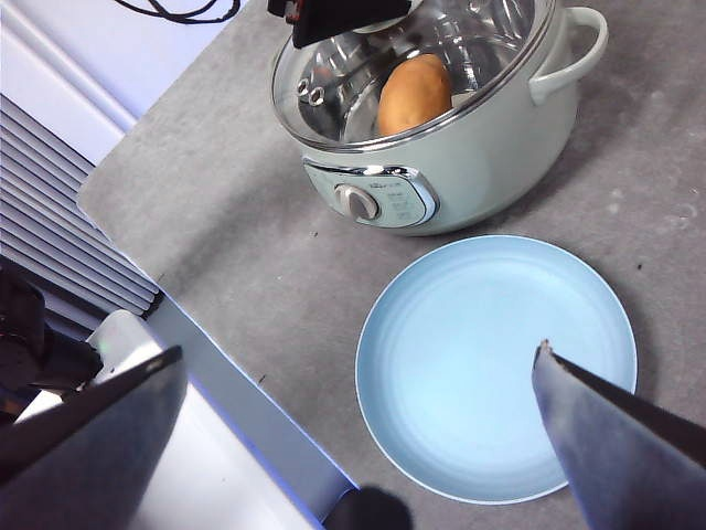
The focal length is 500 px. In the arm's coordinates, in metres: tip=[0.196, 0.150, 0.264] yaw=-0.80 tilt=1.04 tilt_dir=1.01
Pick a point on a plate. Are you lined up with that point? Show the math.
Plate: pixel (452, 334)
Going straight down, the gripper lands at: (502, 517)
Error right in the image ≈ -0.018 m
Error up in the image ≈ 0.132 m
Image right, in the arm's axes = (cos(yaw), sin(yaw)) = (cos(-0.80), sin(-0.80)) = (0.697, -0.717)
Image up, in the arm's axes = (-sin(yaw), cos(yaw)) = (0.717, 0.697)
Move = error right × image right + error up × image up = -0.018 × (0.697, -0.717) + 0.132 × (0.717, 0.697) = (0.082, 0.105) m
New position = tip + move = (0.196, 0.150) + (0.082, 0.105) = (0.278, 0.255) m
Distance to move = √(0.082² + 0.105²) = 0.133 m
Lined up (within 0.02 m)? 0.133 ≥ 0.02, so no
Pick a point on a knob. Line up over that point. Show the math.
Knob: pixel (356, 203)
Going straight down, the gripper lands at: (502, 517)
Error right in the image ≈ -0.069 m
Error up in the image ≈ 0.218 m
Image right, in the arm's axes = (cos(yaw), sin(yaw)) = (cos(-0.80), sin(-0.80)) = (0.697, -0.717)
Image up, in the arm's axes = (-sin(yaw), cos(yaw)) = (0.717, 0.697)
Move = error right × image right + error up × image up = -0.069 × (0.697, -0.717) + 0.218 × (0.717, 0.697) = (0.108, 0.201) m
New position = tip + move = (0.196, 0.150) + (0.108, 0.201) = (0.304, 0.351) m
Distance to move = √(0.108² + 0.201²) = 0.228 m
Lined up already (within 0.02 m)? 0.228 ≥ 0.02, so no
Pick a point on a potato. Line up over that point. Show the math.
Potato: pixel (415, 96)
Going straight down, the gripper lands at: (502, 517)
Error right in the image ≈ -0.009 m
Error up in the image ≈ 0.295 m
Image right, in the arm's axes = (cos(yaw), sin(yaw)) = (cos(-0.80), sin(-0.80)) = (0.697, -0.717)
Image up, in the arm's axes = (-sin(yaw), cos(yaw)) = (0.717, 0.697)
Move = error right × image right + error up × image up = -0.009 × (0.697, -0.717) + 0.295 × (0.717, 0.697) = (0.205, 0.212) m
New position = tip + move = (0.196, 0.150) + (0.205, 0.212) = (0.401, 0.362) m
Distance to move = √(0.205² + 0.212²) = 0.295 m
Lined up already (within 0.02 m)? 0.295 ≥ 0.02, so no
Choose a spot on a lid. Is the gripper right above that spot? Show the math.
Lid: pixel (329, 82)
Going straight down, the gripper lands at: (502, 517)
Error right in the image ≈ -0.088 m
Error up in the image ≈ 0.353 m
Image right, in the arm's axes = (cos(yaw), sin(yaw)) = (cos(-0.80), sin(-0.80)) = (0.697, -0.717)
Image up, in the arm's axes = (-sin(yaw), cos(yaw)) = (0.717, 0.697)
Move = error right × image right + error up × image up = -0.088 × (0.697, -0.717) + 0.353 × (0.717, 0.697) = (0.192, 0.309) m
New position = tip + move = (0.196, 0.150) + (0.192, 0.309) = (0.388, 0.459) m
Distance to move = √(0.192² + 0.309²) = 0.364 m
Lined up (within 0.02 m)? 0.364 ≥ 0.02, so no
